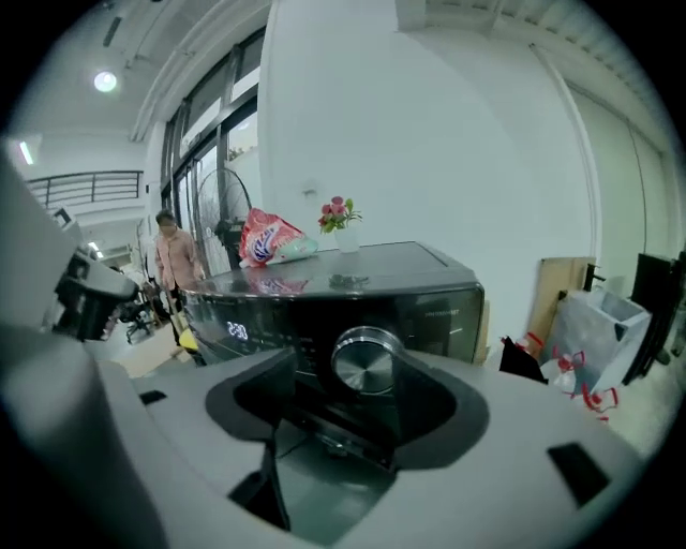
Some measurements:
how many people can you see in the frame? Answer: There is one person in view.
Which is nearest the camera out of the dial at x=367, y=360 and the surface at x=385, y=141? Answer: The dial at x=367, y=360
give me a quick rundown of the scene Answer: The gripper is up close to the front of a dark appliance with a digital display, and some items are sitting on top of it. Behind it is a big white wall, with tall dark-framed windows and a person off to the left. On the right there are bins and bags on the floor near the wall.
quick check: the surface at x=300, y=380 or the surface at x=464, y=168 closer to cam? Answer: The surface at x=300, y=380
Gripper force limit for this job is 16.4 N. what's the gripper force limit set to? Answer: 16.4 N
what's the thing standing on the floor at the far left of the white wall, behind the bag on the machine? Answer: It looks like a standing fan with a round wire guard.
